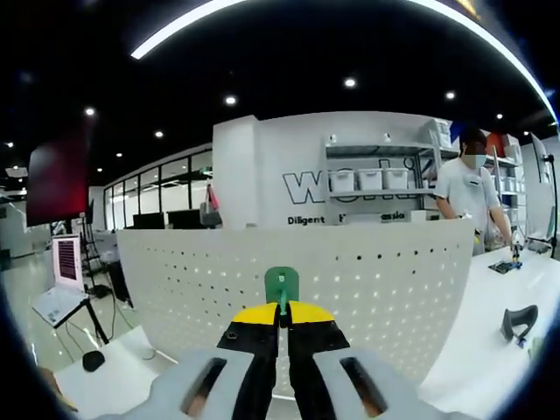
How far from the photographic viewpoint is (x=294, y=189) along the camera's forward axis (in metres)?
2.665

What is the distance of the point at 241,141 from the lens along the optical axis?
2525 millimetres

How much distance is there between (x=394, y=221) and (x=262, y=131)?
2.437 meters

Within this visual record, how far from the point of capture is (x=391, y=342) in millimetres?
195

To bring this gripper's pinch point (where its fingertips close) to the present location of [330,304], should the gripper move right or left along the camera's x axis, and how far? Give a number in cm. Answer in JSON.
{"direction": "right", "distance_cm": 5.0}

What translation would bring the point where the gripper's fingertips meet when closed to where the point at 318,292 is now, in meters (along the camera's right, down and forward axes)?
(0.033, 0.041, 0.088)

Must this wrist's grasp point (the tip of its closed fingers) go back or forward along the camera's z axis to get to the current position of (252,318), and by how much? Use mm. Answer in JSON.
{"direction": "back", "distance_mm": 45}

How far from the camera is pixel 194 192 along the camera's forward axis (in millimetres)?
3544

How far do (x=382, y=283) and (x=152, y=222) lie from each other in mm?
2976

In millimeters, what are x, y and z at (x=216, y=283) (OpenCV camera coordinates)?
(-99, 101, 251)

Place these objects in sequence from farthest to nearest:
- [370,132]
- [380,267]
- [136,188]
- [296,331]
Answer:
[136,188], [370,132], [380,267], [296,331]

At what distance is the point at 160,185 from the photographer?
3.792 metres

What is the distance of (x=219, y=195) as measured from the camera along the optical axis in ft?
8.676

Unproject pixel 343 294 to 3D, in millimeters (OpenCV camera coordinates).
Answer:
(76, 98, 209)

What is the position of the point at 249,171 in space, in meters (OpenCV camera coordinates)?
(-0.465, -0.638, 2.517)

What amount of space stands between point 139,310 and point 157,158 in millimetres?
4686

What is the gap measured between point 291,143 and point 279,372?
108.84 inches

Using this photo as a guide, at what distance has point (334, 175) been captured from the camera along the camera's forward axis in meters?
2.008

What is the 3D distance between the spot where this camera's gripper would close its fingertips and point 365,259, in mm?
113

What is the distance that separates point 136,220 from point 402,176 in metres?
3.557

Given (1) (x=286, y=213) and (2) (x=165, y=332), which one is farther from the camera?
(1) (x=286, y=213)

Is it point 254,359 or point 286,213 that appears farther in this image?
point 286,213

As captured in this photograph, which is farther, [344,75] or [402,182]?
[344,75]

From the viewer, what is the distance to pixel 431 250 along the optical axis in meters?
0.178

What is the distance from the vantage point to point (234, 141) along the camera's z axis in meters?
2.548

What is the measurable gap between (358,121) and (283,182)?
1.526 metres

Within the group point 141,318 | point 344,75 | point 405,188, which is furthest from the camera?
point 344,75
